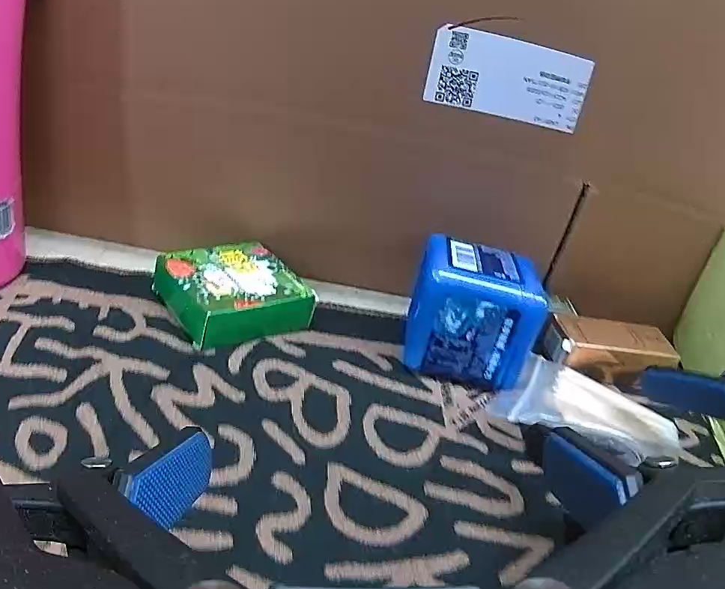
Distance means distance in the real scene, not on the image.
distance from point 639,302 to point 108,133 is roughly 317 mm
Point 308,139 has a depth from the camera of 260 mm.
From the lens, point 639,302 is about 314 mm away.
